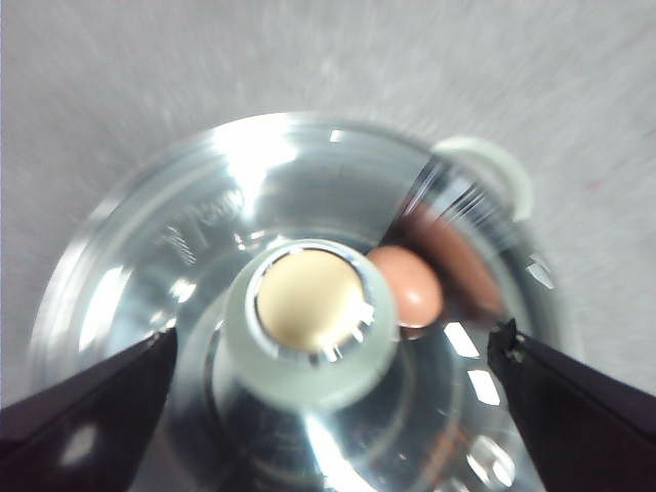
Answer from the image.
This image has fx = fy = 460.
How far do I shift left or right to line up with the knob @ 310,305?
Answer:
left by 0.9 cm
How far ahead along the tool axis is the knob @ 310,305 from the TCP?
Answer:
4.0 cm
